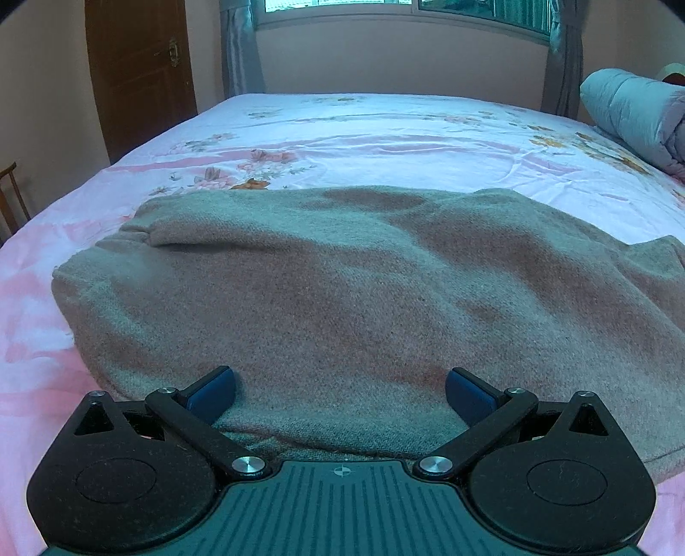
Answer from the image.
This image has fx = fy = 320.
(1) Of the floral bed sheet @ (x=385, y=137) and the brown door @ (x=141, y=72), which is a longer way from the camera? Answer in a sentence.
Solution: It's the brown door.
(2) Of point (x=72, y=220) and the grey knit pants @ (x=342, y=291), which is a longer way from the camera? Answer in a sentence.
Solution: It's point (x=72, y=220).
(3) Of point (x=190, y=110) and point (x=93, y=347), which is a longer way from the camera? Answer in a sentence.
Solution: It's point (x=190, y=110).
